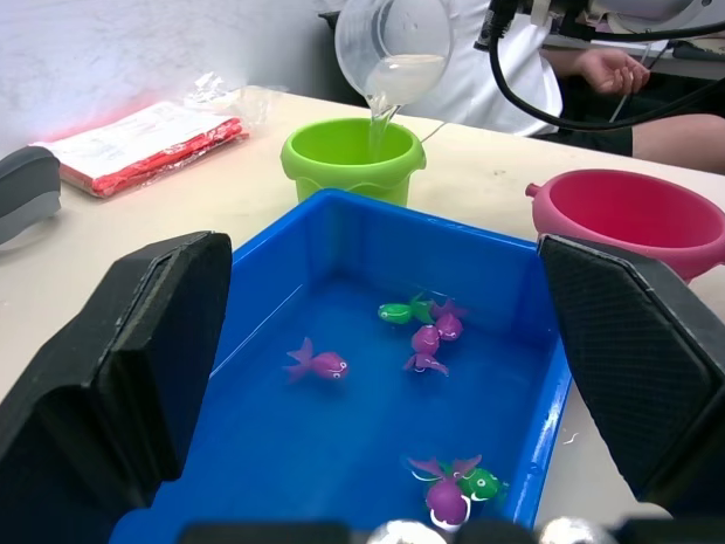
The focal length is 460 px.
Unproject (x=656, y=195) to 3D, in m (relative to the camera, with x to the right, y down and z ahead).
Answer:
(0.213, -0.055, 0.327)

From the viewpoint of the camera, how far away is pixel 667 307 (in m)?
0.063

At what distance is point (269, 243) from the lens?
27.9 cm

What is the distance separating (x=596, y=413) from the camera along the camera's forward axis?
3.07 inches

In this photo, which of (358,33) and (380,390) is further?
(358,33)

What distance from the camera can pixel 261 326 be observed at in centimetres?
29.1

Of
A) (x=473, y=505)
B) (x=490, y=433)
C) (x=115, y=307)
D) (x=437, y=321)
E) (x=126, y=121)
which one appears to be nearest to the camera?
(x=115, y=307)

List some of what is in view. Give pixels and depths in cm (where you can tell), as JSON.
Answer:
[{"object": "cup", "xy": [394, 49], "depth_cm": 39.0}, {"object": "green bucket", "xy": [353, 159]}, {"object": "toy fish", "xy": [318, 364], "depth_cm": 27.9}]

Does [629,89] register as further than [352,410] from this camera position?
Yes

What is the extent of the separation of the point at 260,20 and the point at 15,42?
0.398 metres

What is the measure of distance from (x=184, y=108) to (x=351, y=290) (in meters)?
0.484

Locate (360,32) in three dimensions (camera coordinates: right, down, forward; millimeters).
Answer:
(-2, -204, 387)

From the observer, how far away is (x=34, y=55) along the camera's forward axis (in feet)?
1.823

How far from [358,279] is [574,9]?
238 mm

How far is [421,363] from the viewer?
0.920 feet

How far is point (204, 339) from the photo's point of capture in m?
0.078

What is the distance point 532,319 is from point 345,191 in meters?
0.154

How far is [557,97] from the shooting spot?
85.3 cm
